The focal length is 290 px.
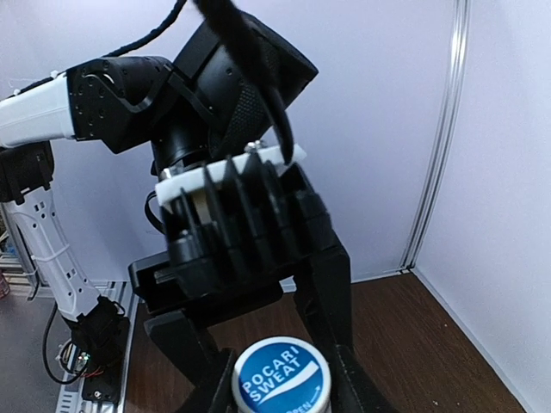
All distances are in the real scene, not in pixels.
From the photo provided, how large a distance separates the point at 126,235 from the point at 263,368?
0.60 meters

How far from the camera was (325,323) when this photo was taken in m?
0.12

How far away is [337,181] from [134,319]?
525mm

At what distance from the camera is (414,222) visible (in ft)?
2.42

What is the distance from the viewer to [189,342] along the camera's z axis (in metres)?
0.11

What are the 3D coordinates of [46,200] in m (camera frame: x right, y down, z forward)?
(-0.311, -0.006, 0.305)

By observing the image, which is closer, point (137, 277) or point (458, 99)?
point (137, 277)

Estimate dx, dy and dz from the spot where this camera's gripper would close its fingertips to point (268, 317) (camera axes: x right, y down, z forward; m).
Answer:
(-0.026, 0.181, 0.490)

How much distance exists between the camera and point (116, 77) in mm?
149

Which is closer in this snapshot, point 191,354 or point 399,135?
point 191,354

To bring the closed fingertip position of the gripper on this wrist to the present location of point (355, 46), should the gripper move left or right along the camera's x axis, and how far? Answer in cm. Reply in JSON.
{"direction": "right", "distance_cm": 14.5}

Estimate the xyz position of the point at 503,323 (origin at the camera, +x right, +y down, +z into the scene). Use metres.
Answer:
(0.476, 0.254, 0.459)

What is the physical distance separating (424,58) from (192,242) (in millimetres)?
658

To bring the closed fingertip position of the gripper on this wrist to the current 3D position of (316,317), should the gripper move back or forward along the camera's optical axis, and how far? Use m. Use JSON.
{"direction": "forward", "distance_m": 0.029}

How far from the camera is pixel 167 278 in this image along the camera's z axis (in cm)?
11.6

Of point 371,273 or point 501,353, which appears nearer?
point 501,353

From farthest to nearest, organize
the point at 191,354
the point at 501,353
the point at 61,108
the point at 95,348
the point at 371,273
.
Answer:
the point at 371,273, the point at 501,353, the point at 95,348, the point at 61,108, the point at 191,354

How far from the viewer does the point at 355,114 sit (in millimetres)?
561

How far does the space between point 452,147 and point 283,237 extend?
69.5 centimetres

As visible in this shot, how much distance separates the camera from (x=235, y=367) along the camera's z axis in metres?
0.07

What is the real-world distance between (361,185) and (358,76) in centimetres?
24.3

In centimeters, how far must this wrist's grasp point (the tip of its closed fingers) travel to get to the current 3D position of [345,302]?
3.9

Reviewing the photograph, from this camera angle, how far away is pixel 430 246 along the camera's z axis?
28.09 inches

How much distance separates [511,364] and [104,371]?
79.9 centimetres

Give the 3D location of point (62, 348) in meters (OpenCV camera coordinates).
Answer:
(-0.426, 0.283, 0.413)

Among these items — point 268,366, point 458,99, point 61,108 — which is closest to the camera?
point 268,366

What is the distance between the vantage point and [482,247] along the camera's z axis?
1.760 ft
